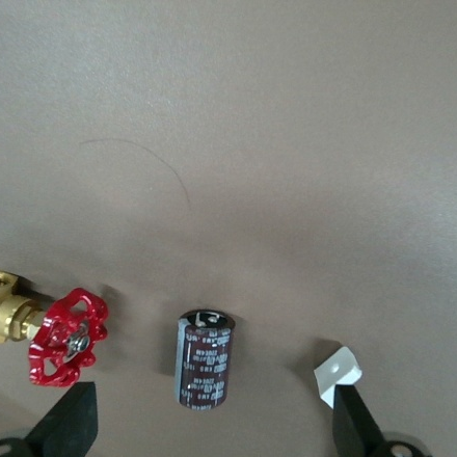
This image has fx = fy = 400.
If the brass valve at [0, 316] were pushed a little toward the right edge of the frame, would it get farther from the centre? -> no
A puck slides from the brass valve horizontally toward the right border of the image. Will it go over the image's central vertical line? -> yes
